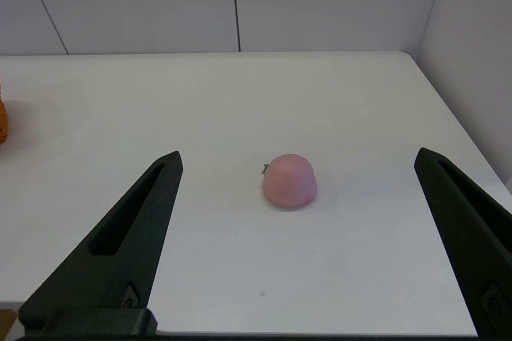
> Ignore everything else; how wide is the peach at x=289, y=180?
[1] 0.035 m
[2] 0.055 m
2
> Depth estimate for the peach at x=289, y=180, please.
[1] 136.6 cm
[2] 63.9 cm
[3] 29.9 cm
3
